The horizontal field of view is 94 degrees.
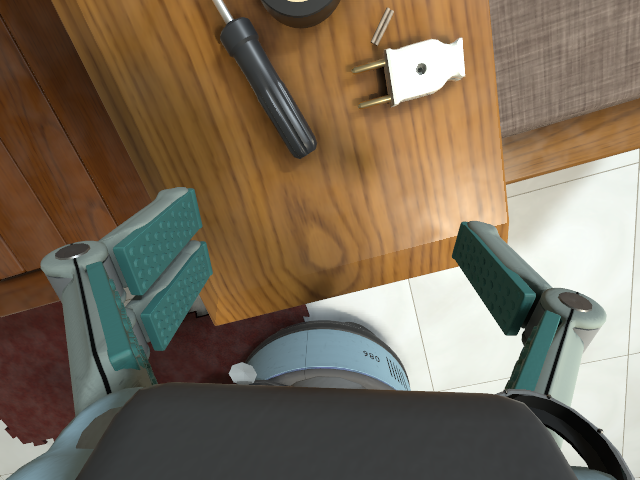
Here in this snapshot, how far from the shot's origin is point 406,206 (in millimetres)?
206

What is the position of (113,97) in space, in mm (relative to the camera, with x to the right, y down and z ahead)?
(-132, -91, 191)

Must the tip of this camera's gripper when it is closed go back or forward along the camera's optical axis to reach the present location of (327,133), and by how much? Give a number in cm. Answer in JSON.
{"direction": "forward", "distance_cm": 5.8}

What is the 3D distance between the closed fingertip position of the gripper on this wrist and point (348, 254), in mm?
89

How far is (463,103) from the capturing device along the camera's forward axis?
18.2cm

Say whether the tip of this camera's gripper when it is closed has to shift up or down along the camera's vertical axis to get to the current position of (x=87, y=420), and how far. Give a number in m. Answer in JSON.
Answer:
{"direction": "down", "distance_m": 0.026}

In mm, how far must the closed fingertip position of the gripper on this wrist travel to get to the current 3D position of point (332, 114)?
95

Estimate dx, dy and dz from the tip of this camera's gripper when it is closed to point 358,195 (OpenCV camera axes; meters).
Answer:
(0.022, -0.030, 0.071)

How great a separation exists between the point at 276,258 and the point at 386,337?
30.04 inches

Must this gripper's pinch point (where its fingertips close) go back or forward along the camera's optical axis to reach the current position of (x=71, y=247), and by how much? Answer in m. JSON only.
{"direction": "back", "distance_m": 0.050}

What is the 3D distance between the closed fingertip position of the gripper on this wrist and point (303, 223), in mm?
82

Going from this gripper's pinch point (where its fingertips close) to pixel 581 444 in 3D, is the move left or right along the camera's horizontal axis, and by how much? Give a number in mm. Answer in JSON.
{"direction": "right", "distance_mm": 32}

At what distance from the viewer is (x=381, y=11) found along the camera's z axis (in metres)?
0.167

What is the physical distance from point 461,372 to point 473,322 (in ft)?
0.609

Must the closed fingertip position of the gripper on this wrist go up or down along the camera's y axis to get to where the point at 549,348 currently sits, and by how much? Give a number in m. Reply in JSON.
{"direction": "down", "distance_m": 0.026}

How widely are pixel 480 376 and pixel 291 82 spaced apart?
1.053m

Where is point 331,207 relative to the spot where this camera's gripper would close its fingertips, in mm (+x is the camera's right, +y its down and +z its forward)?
(4, -22, 75)

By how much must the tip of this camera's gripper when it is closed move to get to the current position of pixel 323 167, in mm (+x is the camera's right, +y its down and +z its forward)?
(-2, -48, 66)

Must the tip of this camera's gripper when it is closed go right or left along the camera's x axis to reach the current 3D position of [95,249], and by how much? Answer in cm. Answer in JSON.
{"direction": "left", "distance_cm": 6.6}

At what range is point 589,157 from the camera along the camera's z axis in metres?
0.336
